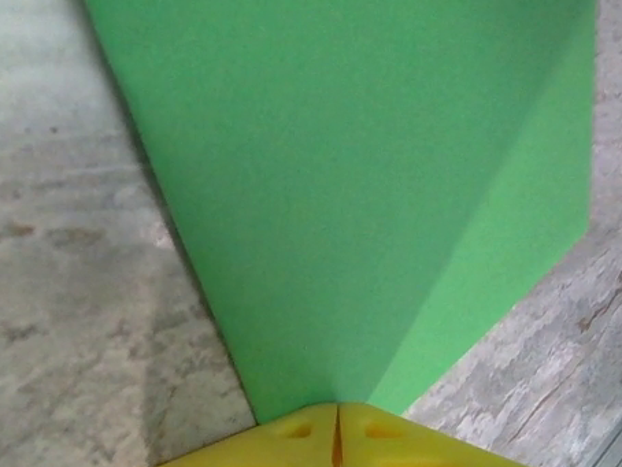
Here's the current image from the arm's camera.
Looking at this photo, what's the depth of the green paper at (x=345, y=148)?
8 centimeters.

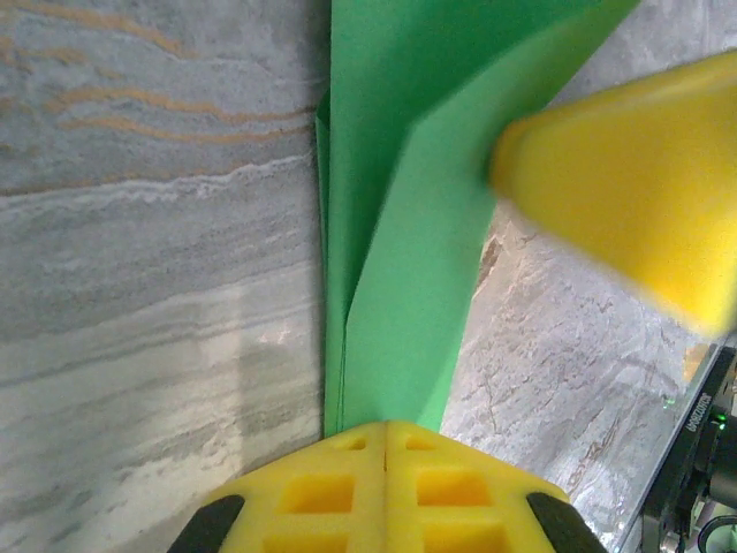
Looking at this photo, what's the depth of the surface at (x=682, y=136)?
6 centimeters.

